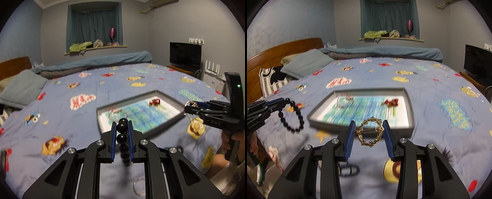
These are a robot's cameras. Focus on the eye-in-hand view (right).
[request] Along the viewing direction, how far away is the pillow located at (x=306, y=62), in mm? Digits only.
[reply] 848
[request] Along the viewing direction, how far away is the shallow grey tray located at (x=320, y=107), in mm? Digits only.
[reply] 309
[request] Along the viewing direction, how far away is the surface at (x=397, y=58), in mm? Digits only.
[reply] 1019
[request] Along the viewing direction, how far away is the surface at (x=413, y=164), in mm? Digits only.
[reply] 45
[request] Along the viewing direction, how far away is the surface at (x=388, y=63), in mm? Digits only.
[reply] 851
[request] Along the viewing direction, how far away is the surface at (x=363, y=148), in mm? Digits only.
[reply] 185
